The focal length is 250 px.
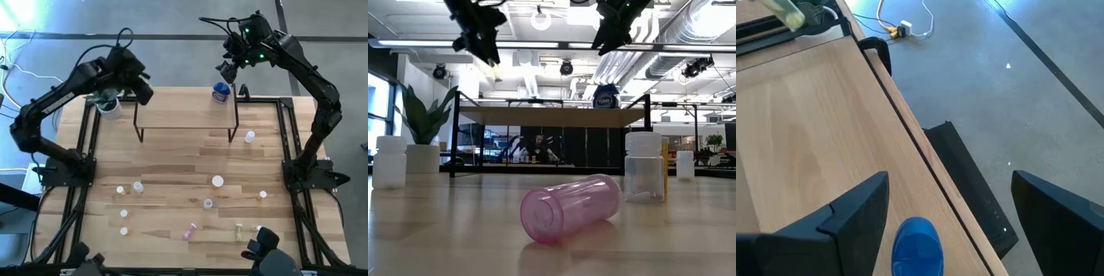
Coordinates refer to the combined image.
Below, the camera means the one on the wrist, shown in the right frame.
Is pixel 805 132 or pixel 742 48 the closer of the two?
pixel 805 132

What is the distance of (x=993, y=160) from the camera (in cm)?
141.0

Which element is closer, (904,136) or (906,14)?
(904,136)

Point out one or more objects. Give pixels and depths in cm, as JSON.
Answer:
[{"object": "blue bottle", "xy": [915, 246], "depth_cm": 19.1}]

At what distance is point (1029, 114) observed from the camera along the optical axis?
5.134 ft

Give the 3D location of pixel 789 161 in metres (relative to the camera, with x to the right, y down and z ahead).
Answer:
(-0.159, 0.028, 0.313)

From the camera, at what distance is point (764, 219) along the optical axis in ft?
0.925

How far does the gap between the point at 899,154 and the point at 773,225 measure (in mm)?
159

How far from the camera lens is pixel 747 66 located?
560mm

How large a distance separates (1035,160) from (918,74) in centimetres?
90.5

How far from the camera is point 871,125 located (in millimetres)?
338

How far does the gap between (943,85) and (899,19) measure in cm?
67.8

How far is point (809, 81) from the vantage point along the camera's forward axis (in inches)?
14.39

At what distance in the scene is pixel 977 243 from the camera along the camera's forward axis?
0.944 ft

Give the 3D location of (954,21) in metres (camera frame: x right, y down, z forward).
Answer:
(0.262, -0.895, 1.917)

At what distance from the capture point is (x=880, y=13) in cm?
191.1

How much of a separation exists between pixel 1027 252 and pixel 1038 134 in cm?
68.9

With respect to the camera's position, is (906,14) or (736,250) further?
(906,14)
